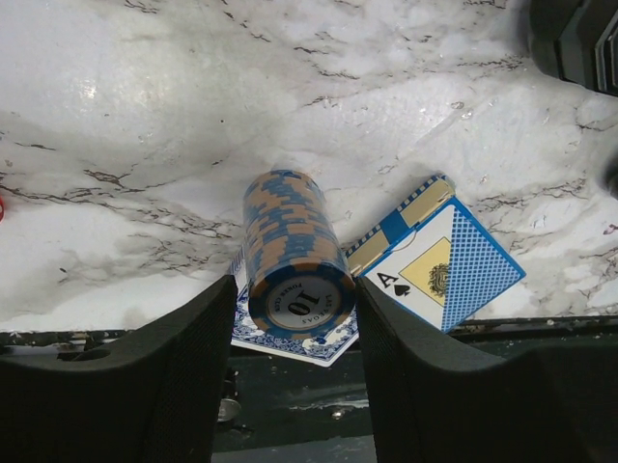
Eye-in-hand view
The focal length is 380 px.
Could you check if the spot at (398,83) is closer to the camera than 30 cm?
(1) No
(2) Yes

2

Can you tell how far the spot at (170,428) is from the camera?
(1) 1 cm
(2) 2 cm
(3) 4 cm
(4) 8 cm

4

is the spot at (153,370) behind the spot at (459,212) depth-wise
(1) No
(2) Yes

1

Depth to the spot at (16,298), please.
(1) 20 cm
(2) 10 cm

1

